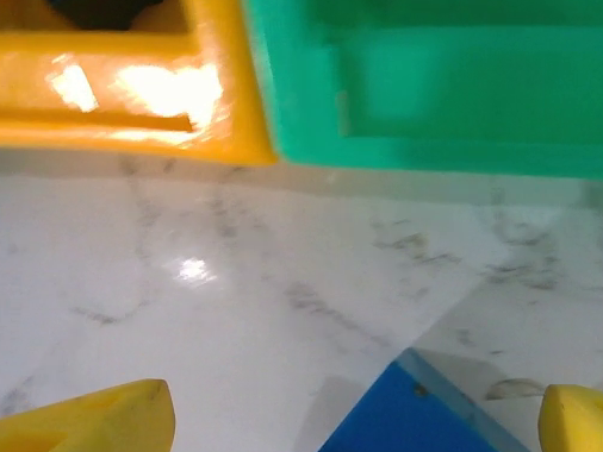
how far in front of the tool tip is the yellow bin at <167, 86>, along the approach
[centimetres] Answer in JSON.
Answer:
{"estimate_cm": 3.2}
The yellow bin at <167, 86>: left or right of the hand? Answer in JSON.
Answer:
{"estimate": "left"}
